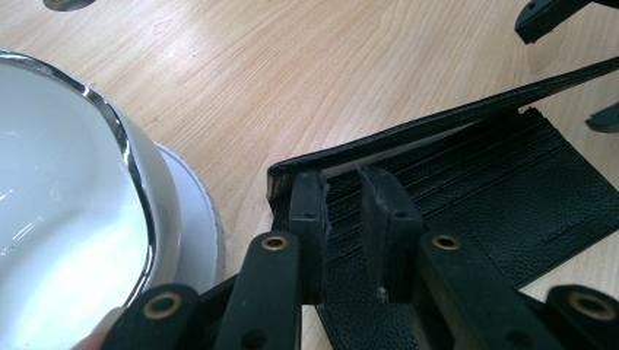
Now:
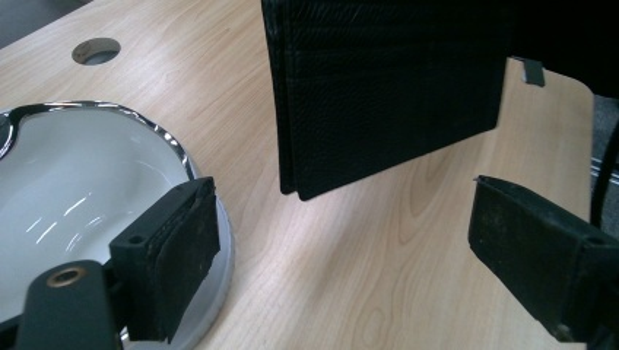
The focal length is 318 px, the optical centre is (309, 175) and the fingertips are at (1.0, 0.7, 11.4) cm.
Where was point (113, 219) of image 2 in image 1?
[60, 219]
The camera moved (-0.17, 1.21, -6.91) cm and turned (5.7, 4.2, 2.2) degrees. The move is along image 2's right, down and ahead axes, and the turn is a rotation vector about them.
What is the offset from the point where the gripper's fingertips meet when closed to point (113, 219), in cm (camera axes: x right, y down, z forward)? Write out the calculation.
Same point in image 1: (60, 219)
Lens distortion: small
With the camera's turn undone = (60, 219) rotated by (-5.7, -4.2, -2.2) degrees = (17, 267)
Shift in x = 17 - 113 = -96 px
Pixels from centre = 17 - 309 = -292 px
Depth = (focal length · move right - pixels from centre · move ahead) / shift = (318 · (-0.17) - (-292) · (-6.91)) / (-96) = (-54.06 - 2017.72) / (-96) = -2071.78 / (-96) = 21.6 cm
Right of the camera ≈ -13.5 cm
Down from the camera ≈ 3.0 cm
Offset = (right, down, depth) - fingertips = (-13.5, 3.0, 21.6) - (1.0, 0.7, 11.4) = (-14.5, 2.3, 10.2) cm
Between the fingers? no
